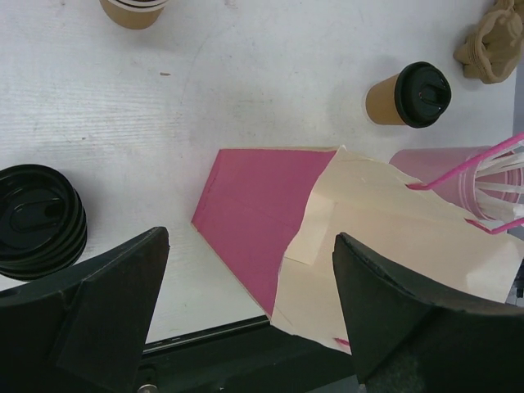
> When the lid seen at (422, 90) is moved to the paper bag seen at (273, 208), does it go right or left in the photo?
left
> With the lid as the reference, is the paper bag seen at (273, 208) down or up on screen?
down
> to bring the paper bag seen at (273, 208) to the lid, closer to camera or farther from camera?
farther
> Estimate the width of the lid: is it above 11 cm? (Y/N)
N
